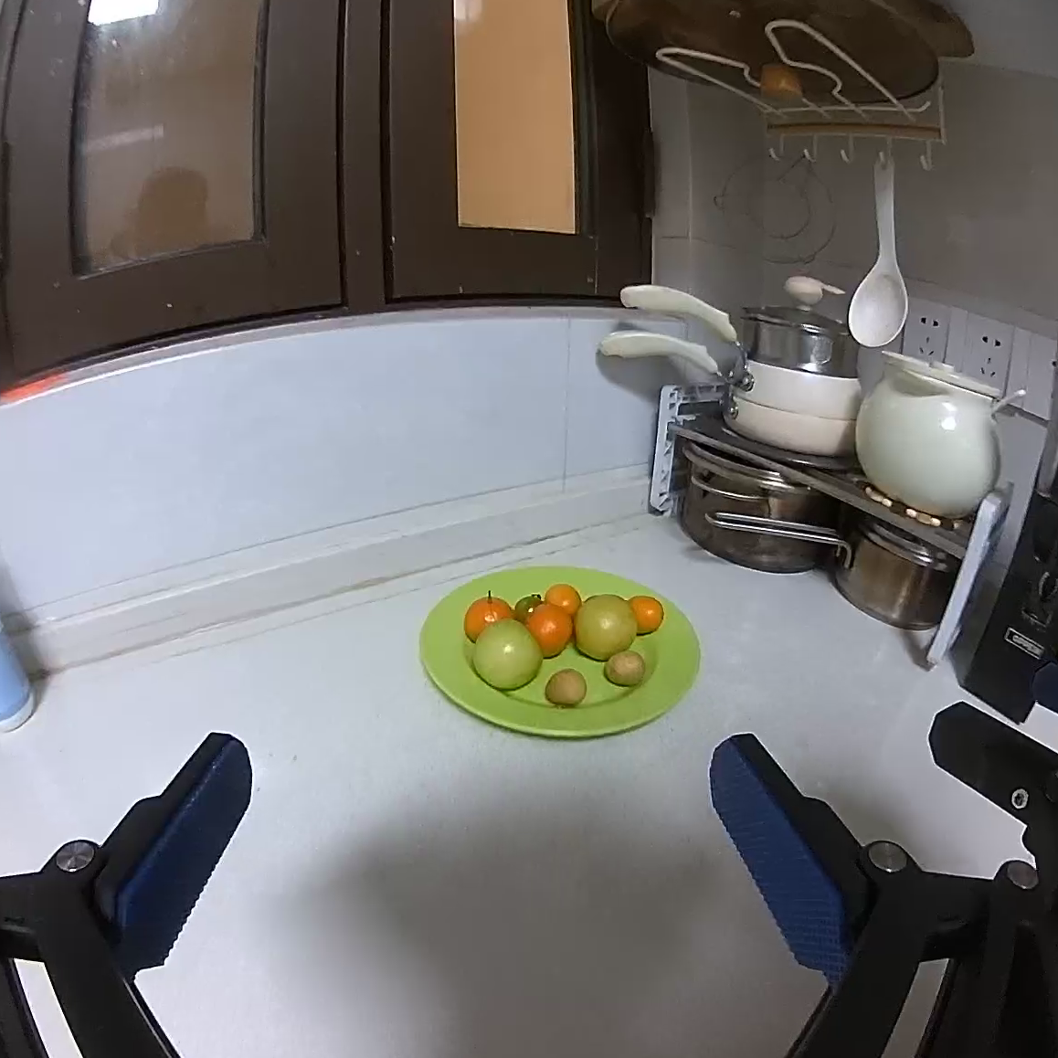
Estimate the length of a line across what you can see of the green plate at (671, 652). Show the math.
True size ~ 21.6 cm
Edges: (420, 638), (698, 665)
Size in pixels = sqrt((698 - 420)**2 + (665 - 638)**2) = 279 px
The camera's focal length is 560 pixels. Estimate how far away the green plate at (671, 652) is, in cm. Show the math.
Depth = focal length * true size / size in pixels = 560 * 21.6 / 279 = 43.4 cm
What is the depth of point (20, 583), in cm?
37.9
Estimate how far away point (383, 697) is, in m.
0.405
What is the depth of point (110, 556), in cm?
41.8
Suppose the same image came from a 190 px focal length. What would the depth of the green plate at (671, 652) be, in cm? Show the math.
Depth = focal length * true size / size in pixels = 190 * 21.6 / 279 = 14.7 cm
